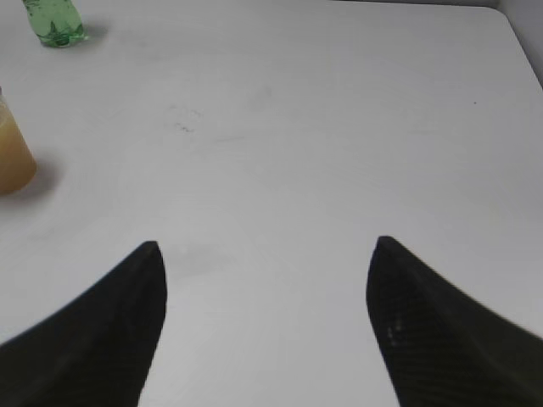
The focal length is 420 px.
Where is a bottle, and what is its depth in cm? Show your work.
Position in the image: (55, 20)
Opposite edges: (33, 27), (78, 12)
Span in pixels = √((78 − 33)² + (27 − 12)²) = 47 px
Physical span ≈ 5.8 cm
Depth = focal length × physical span ÷ span in pixels = 420 × 5.8 ÷ 47 = 51.8 cm
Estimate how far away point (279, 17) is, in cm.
60.1
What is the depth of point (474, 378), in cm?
6.7
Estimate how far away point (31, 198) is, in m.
0.40
